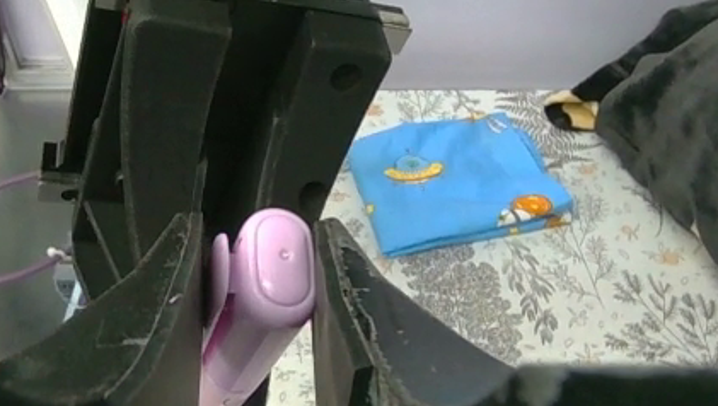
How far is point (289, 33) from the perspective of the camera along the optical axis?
171mm

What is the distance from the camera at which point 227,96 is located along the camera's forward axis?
18.1 centimetres

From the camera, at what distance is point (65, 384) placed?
0.222 ft

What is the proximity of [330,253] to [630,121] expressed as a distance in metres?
0.657

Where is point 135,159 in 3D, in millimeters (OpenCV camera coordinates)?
(-51, -10, 162)

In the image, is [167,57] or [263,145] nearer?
[167,57]

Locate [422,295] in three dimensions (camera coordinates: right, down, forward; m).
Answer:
(0.051, 0.078, 0.650)

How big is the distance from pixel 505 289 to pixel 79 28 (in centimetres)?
40.8

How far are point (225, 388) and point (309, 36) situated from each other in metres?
0.078

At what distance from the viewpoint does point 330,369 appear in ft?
0.367

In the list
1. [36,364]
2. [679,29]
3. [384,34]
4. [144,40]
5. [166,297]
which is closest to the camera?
[36,364]

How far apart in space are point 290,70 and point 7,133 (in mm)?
692

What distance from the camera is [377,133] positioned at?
0.759 metres

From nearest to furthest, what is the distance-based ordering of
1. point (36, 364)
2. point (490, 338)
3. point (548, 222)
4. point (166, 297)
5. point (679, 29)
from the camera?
point (36, 364)
point (166, 297)
point (490, 338)
point (548, 222)
point (679, 29)

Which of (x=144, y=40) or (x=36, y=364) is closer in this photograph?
(x=36, y=364)

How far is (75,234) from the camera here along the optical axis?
8.25 inches

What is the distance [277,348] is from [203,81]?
0.060 m

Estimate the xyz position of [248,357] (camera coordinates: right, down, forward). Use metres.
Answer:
(-0.021, 0.029, 0.141)

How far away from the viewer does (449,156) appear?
73.9cm

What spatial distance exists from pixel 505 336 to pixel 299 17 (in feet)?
1.635

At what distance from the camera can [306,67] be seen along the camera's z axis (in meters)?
0.165

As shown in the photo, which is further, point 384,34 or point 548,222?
point 548,222

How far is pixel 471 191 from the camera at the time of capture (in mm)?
705
